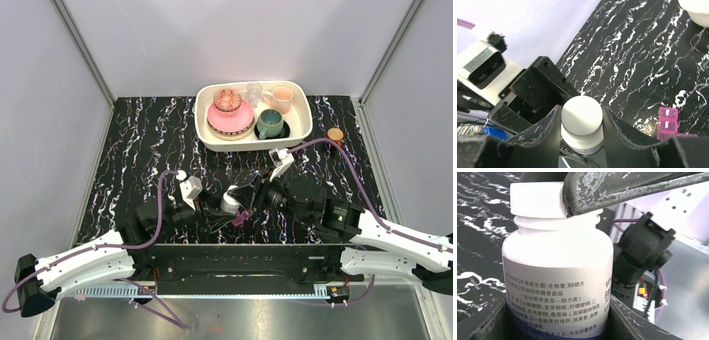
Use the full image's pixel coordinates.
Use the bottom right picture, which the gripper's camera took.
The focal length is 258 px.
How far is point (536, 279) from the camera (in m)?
0.101
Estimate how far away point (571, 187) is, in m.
0.084
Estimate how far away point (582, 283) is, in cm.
10.2
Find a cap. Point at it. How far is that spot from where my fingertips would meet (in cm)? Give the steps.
Where the fingertips would meet: at (558, 300), depth ≈ 14.9 cm
Cap: at (537, 199), depth ≈ 9.5 cm
Ahead = object depth - fingertip depth = 9.5 - 14.9 = -5.4 cm
Right of the fingertips ≈ -0.7 cm
Down from the fingertips ≈ -4.4 cm
Total distance = √(ahead² + right² + down²) = √((-5.4)² + (-0.7)² + (-4.4)²) = 7.0 cm
